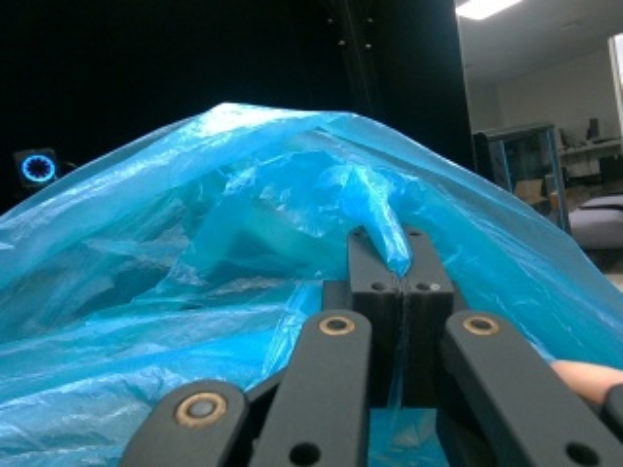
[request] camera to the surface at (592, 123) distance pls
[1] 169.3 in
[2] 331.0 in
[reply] 1
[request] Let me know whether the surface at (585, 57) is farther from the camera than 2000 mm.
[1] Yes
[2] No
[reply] 1
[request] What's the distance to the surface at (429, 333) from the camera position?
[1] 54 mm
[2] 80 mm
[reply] 2
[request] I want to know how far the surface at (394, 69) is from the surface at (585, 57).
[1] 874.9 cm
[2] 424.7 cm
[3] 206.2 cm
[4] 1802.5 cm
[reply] 2
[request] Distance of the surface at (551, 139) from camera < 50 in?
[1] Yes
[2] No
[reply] 2
